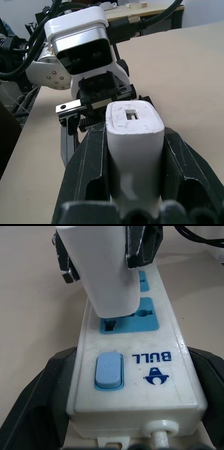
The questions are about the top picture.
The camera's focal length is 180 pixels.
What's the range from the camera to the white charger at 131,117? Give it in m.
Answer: 0.078 metres.
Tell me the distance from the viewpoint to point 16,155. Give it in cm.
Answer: That's 22.1 centimetres.
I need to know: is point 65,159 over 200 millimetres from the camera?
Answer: nope
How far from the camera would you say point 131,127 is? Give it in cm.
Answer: Looks like 6.7 centimetres.
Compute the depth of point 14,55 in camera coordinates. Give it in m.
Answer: Roughly 0.236 metres from the viewpoint.
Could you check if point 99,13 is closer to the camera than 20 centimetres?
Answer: yep
